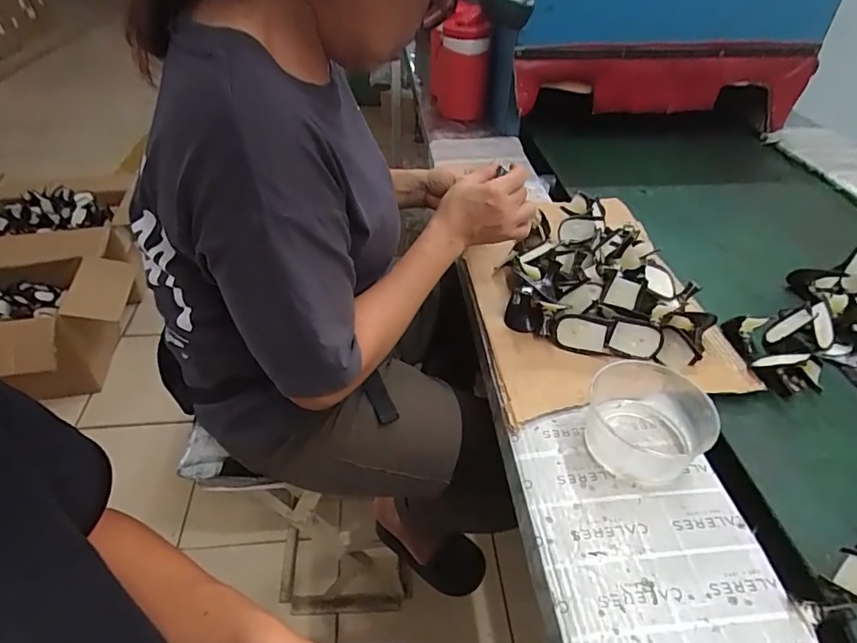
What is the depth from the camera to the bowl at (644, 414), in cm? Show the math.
Edge pixels: (584, 425), (721, 425)
Actual size across the view ~ 13.7 cm
Apparent size = 721 - 584 = 137 px
Focal length ~ 510 px
Depth = focal length * actual size / apparent size = 510 * 13.7 / 137 = 51.0 cm
